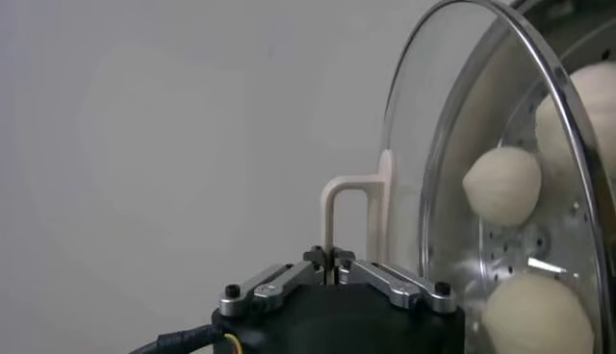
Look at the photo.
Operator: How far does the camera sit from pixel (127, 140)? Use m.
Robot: approximately 0.566 m
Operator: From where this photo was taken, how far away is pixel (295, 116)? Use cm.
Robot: approximately 55.5 cm
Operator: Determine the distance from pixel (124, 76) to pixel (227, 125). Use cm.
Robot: approximately 19.9 cm
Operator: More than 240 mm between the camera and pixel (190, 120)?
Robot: yes
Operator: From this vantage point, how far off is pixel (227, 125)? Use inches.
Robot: approximately 22.1 in
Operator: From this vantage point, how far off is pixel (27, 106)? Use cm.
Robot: approximately 56.0 cm
